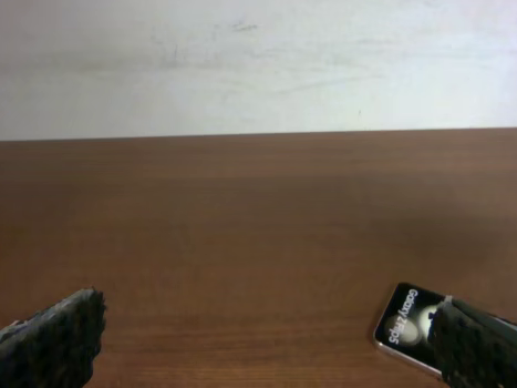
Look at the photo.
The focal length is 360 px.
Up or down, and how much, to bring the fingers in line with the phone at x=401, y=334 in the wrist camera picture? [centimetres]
Nudge it 14.5 cm down.
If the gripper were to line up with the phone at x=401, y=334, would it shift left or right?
Right, as far as I can tell.
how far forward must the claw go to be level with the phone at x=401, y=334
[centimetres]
Still 12.3 cm.
